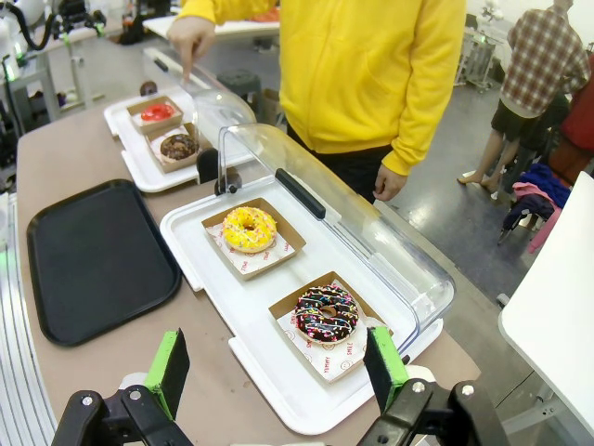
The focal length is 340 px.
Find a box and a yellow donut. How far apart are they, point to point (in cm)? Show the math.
Box: pixel (248, 265), depth ≈ 55.3 cm
Yellow donut: pixel (248, 228), depth ≈ 58.7 cm
Difference across the image ≈ 6.2 cm
Depth difference = 58.7 − 55.3 = 3.4 cm
Total distance = √(difference across the image² + depth difference²) = √(6.2² + 3.4²) = 7.1 cm
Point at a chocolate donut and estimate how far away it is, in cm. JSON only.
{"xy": [178, 148], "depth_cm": 73.2}
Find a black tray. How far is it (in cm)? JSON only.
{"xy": [104, 267], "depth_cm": 52.3}
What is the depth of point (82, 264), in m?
0.519
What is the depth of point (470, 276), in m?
1.582
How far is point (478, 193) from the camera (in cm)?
208.5
